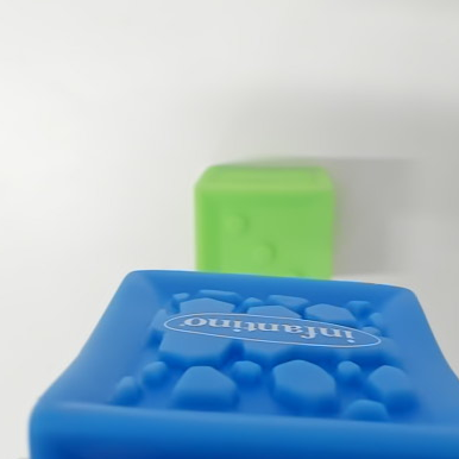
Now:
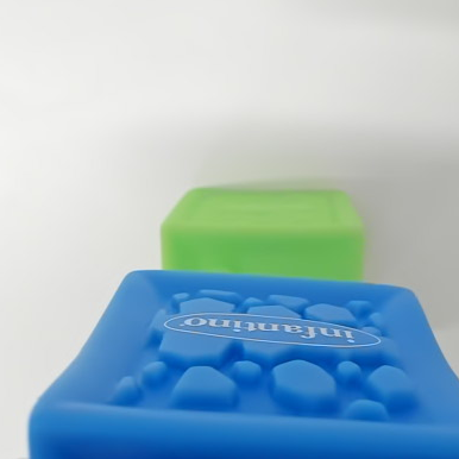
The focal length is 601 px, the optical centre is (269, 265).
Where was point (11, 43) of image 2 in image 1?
[81, 58]
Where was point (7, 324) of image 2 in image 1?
[71, 267]
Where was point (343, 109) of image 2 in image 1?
[322, 107]
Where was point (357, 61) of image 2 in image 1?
[332, 72]
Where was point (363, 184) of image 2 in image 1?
[337, 162]
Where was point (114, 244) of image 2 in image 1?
[153, 207]
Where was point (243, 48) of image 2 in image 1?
[249, 62]
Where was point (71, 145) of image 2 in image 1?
[123, 133]
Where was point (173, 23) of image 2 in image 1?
[199, 44]
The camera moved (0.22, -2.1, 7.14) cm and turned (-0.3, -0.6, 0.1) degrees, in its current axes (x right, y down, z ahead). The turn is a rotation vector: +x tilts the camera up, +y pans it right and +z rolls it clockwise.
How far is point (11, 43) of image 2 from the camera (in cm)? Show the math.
Same point in image 1: (81, 58)
Lens distortion: small
Without the rotation = (81, 58) rotated by (0.3, 0.6, -0.1) degrees = (87, 55)
Disparity in x = 87 - 11 = 76 px
Pixels from centre = 87 - 269 = -182 px
Depth = (focal length × move right - pixels from centre × move ahead) / disparity = (601 × 0.22 - (-182) × 7.14) / 76 = (132.22 - (-1299.48)) / 76 = 1431.7 / 76 = 18.8 cm
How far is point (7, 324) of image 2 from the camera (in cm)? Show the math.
Same point in image 1: (71, 267)
Lens distortion: small
Without the rotation = (71, 267) rotated by (0.3, 0.6, -0.1) degrees = (78, 264)
Disparity in x = 78 - 7 = 71 px
Pixels from centre = 78 - 269 = -191 px
Depth = (focal length × move right - pixels from centre × move ahead) / disparity = (601 × 0.22 - (-191) × 7.14) / 71 = (132.22 - (-1363.74)) / 71 = 1495.96 / 71 = 21.1 cm
